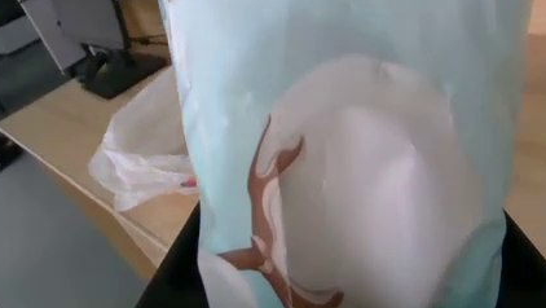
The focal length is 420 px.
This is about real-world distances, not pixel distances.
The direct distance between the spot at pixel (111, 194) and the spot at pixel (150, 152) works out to 7.7 cm.
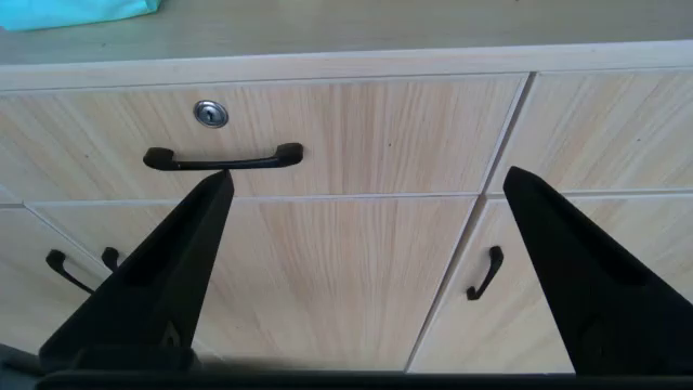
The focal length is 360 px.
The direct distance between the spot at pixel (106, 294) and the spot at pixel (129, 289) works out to 0.4 cm.
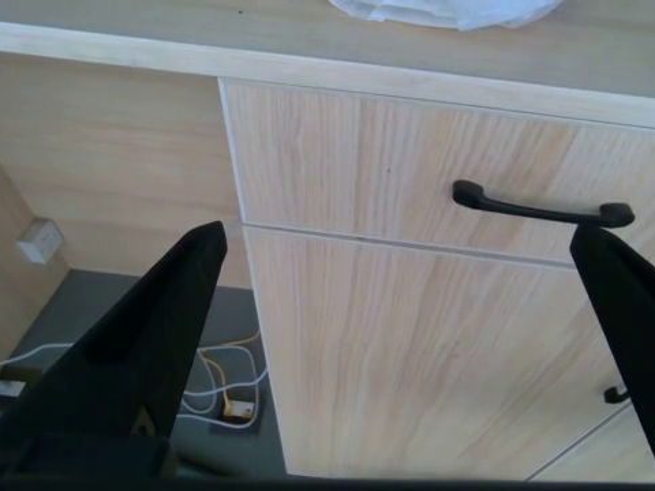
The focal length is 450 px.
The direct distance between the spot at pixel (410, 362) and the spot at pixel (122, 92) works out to 77.1 cm.
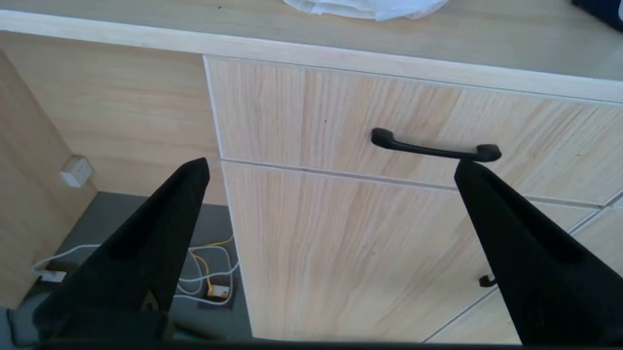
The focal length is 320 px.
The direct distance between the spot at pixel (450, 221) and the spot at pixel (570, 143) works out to 16.4 cm.
